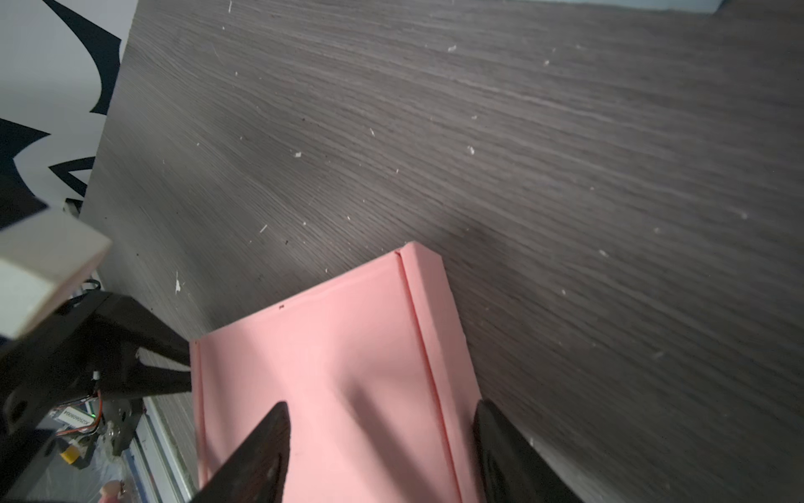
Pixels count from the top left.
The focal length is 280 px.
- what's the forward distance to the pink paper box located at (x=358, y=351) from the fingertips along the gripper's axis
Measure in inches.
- 0.8 inches
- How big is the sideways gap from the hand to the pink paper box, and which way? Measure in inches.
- left: 0.3 inches
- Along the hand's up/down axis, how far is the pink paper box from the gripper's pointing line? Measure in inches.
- up: 0.3 inches
